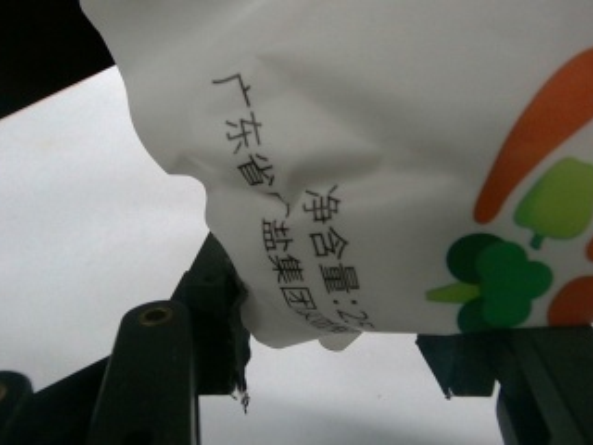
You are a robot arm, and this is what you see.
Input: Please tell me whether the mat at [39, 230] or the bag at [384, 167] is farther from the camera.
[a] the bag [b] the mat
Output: [b] the mat
